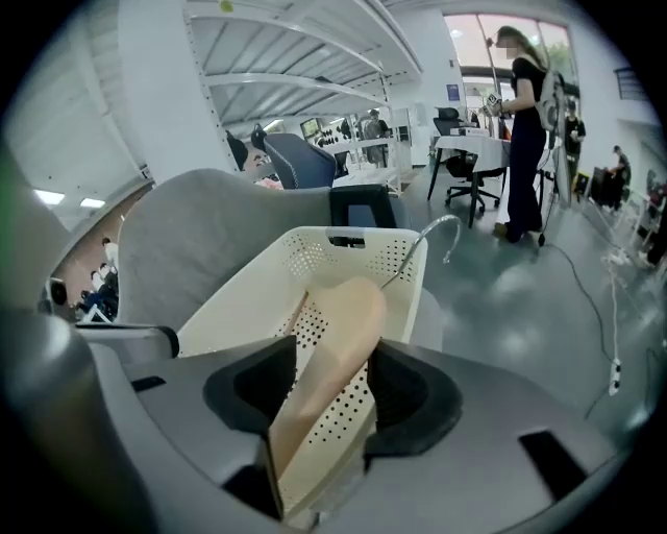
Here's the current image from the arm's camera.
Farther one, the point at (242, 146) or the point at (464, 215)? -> the point at (464, 215)
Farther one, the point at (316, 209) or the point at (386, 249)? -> the point at (316, 209)
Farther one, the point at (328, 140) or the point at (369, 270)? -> the point at (328, 140)
